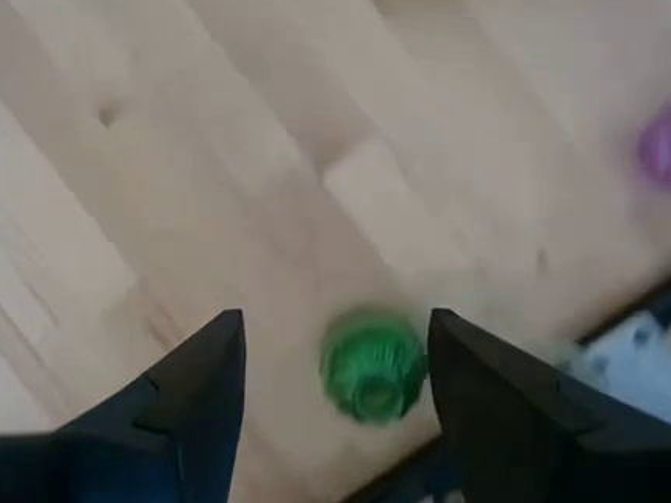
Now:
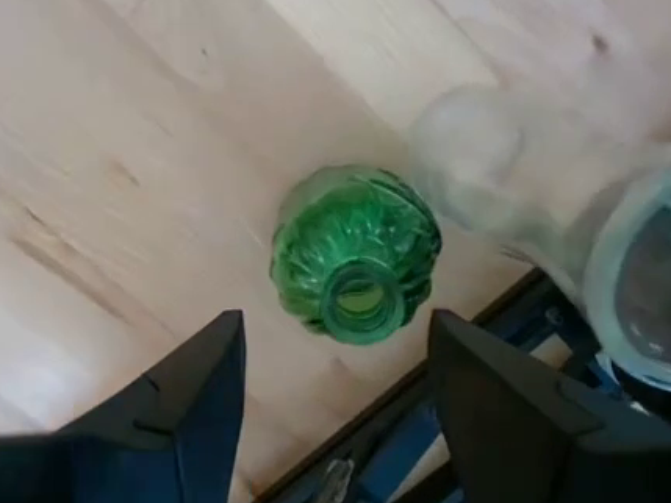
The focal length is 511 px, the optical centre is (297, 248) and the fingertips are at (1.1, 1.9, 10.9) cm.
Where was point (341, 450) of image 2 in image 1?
out of view
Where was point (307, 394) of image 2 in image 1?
[325, 467]
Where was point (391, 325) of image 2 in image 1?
[394, 415]
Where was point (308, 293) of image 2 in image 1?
[344, 385]
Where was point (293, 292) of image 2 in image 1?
[333, 384]
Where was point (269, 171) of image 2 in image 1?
[324, 306]
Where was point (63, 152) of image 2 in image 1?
[193, 270]
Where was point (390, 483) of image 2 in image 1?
out of view
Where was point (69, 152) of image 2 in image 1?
[197, 271]
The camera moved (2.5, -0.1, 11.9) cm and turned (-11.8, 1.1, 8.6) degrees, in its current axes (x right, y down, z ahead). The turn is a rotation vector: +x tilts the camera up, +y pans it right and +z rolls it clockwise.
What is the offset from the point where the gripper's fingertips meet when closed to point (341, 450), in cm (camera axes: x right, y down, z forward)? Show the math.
Match in image 1: out of view, so can't triangulate
Depth by eye ≈ 24.7 cm
Right of the camera ≈ 2.2 cm
Down from the camera ≈ 9.9 cm
From the fingertips = (right, down, depth) - fingertips = (2.2, 9.9, 24.7) - (1.1, 1.9, 10.9) = (1.1, 8.0, 13.8) cm
Between the fingers? no
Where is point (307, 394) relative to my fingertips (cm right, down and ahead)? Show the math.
Match in image 1: (325, 467)
Lens distortion: small
With the camera's turn undone = (325, 467) rotated by (11.8, -1.1, -8.6) degrees = (337, 346)
Disparity in y = 346 - 394 = -48 px
Pixels from centre = 346 - 248 = 98 px
Depth = (focal length × move down - pixels from centre × move ahead) / disparity = (511 × (-0.1) - 98 × 11.9) / (-48) = (-51.1 - 1166.2) / (-48) = -1217.3 / (-48) = 25.4 cm
Right of the camera = (x - centre x) × depth / focal length = (307 - 297) × 25.4 / 511 = 0.5 cm
Down from the camera = (y - centre y) × depth / focal length = (394 - 248) × 25.4 / 511 = 7.3 cm
From the fingertips = (right, down, depth) - fingertips = (0.5, 7.3, 25.4) - (1.1, 1.9, 10.9) = (-0.6, 5.4, 14.5) cm
Between the fingers? no
